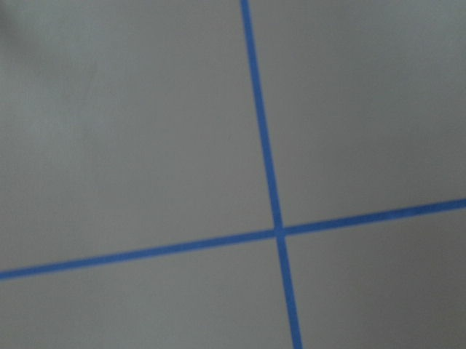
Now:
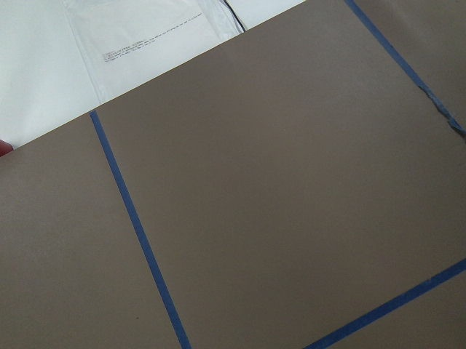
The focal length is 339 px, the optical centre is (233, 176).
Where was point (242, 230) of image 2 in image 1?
[363, 81]
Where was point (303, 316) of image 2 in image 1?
[400, 180]
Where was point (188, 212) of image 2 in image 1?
[308, 47]
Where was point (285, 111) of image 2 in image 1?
out of view
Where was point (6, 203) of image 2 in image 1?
out of view
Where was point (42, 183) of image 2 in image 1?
out of view
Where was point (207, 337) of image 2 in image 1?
[297, 171]
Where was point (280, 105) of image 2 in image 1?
out of view
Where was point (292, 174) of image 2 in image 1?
[436, 38]
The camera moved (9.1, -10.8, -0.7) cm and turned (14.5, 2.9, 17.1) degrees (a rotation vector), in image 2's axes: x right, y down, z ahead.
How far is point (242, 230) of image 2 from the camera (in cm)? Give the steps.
In image 1: (363, 81)
Lens distortion: small
With the camera's turn undone = (363, 81) rotated by (-14.5, -2.9, -17.1) degrees = (319, 140)
Disparity in y = 140 - 230 = -90 px
Pixels from centre = 140 - 176 = -36 px
Depth = (focal length * move down - pixels from centre * move ahead) / disparity = (339 * (-10.8) - (-36) * (-0.7)) / (-90) = (-3661.2 - 25.2) / (-90) = -3686.4 / (-90) = 41.0 cm
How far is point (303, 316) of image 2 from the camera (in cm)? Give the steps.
In image 1: (400, 180)
Lens distortion: small
With the camera's turn undone = (400, 180) rotated by (-14.5, -2.9, -17.1) degrees = (388, 218)
Disparity in y = 218 - 316 = -98 px
Pixels from centre = 218 - 176 = 42 px
Depth = (focal length * move down - pixels from centre * move ahead) / disparity = (339 * (-10.8) - 42 * (-0.7)) / (-98) = (-3661.2 - (-29.4)) / (-98) = -3631.8 / (-98) = 37.1 cm
